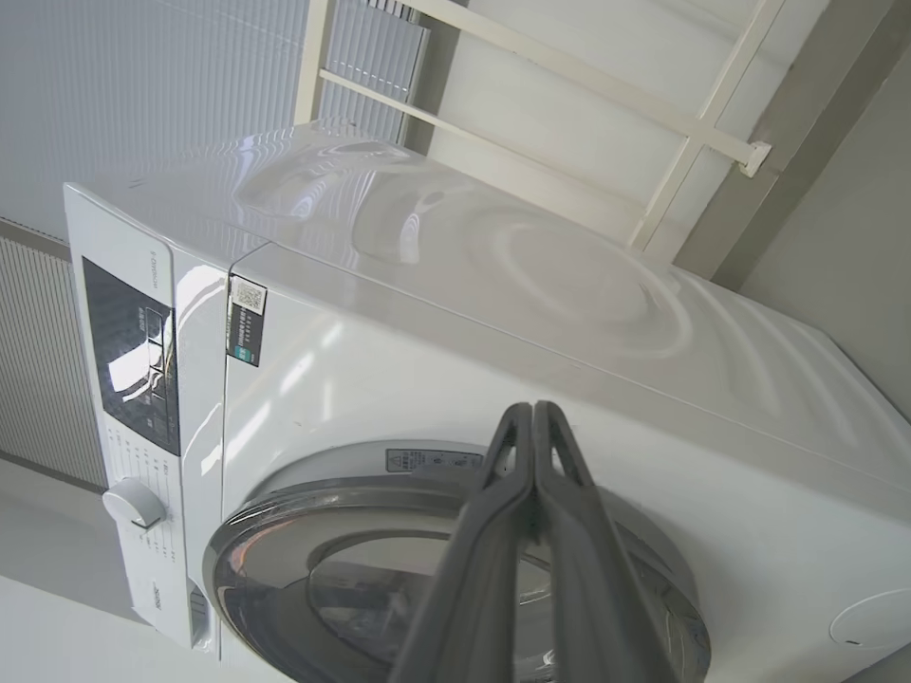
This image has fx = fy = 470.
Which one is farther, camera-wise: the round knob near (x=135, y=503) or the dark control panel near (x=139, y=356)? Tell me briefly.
the round knob
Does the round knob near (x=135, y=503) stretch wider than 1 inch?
yes
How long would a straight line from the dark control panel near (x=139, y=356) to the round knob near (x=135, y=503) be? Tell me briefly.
Best guess: 7 inches.
